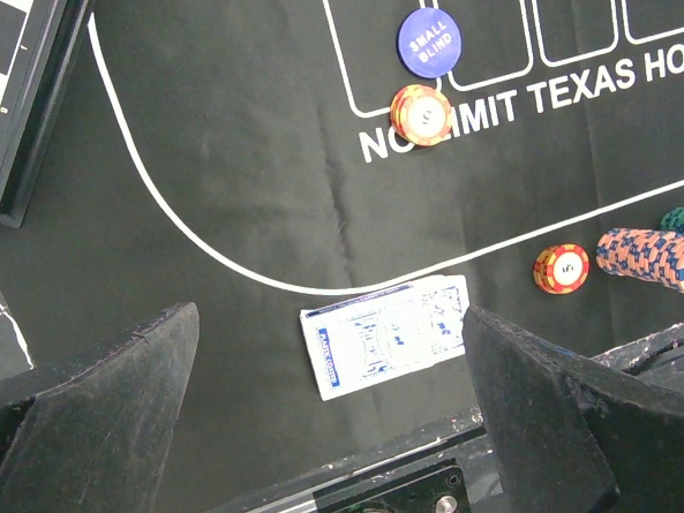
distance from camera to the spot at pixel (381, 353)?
34.1 centimeters.

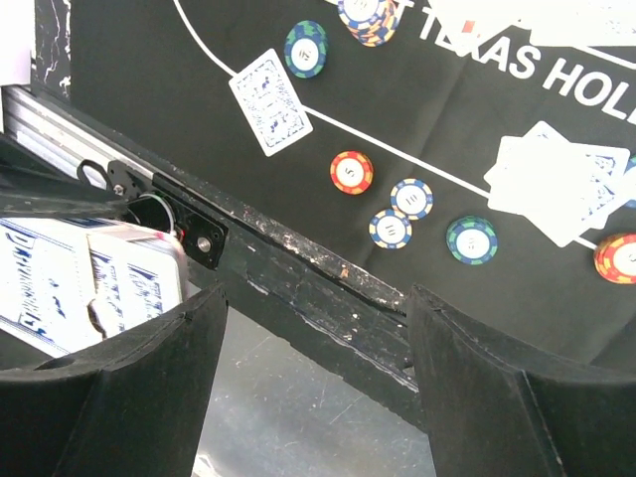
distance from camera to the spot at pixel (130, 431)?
7.4 centimeters.

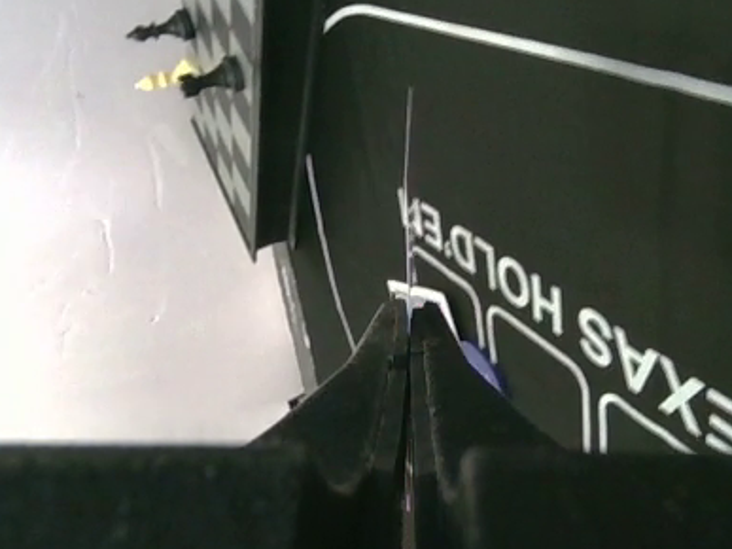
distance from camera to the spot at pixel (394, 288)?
45.9 centimeters.

